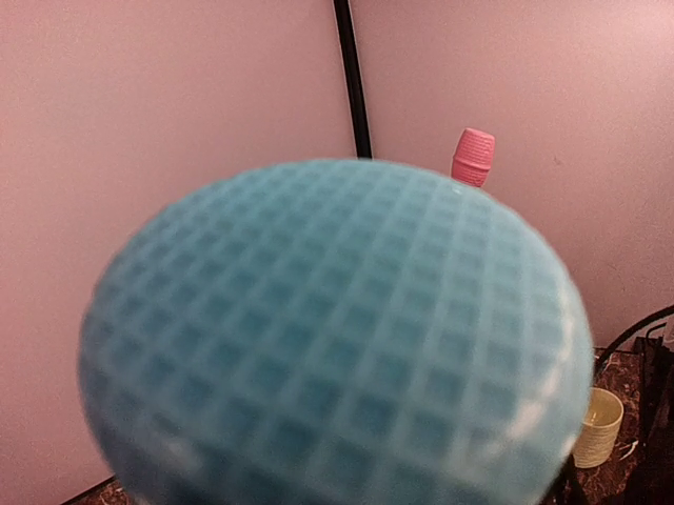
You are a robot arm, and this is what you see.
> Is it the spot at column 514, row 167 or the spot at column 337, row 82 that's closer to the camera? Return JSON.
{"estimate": "spot at column 514, row 167"}
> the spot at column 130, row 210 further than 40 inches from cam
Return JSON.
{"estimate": false}
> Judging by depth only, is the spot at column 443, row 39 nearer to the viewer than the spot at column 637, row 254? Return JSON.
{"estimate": false}
